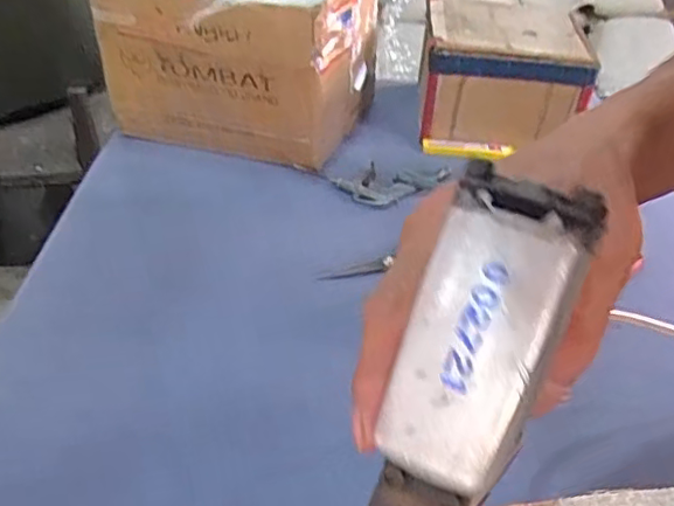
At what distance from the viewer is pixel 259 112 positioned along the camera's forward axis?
0.842 metres

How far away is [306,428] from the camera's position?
559mm

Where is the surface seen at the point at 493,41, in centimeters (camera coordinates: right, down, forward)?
(20.6, -27.2, 92.4)

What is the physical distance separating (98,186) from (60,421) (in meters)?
0.375

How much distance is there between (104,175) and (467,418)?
0.779 m

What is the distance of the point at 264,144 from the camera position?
871 mm

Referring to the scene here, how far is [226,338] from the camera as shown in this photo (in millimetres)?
664

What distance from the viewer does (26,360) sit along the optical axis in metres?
0.623

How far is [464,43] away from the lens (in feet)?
2.982

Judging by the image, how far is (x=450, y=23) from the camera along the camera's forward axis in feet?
3.040

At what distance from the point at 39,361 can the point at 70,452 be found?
121 millimetres

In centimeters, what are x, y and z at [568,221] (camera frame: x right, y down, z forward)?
(6.1, -0.7, 18.0)

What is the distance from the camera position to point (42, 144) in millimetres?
1557

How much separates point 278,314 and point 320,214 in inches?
6.35

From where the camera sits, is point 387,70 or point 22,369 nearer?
point 22,369

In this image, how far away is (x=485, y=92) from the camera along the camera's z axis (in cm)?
89.4

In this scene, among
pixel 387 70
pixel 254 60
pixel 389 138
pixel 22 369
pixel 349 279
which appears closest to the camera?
pixel 22 369

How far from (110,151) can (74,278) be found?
0.242 metres

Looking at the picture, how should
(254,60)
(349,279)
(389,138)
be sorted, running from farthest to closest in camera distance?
(389,138)
(254,60)
(349,279)

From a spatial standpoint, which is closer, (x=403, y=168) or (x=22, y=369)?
(x=22, y=369)

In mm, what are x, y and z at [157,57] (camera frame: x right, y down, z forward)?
(-216, -228, 836)

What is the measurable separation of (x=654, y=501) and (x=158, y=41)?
2.445 ft

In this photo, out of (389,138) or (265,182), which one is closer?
(265,182)
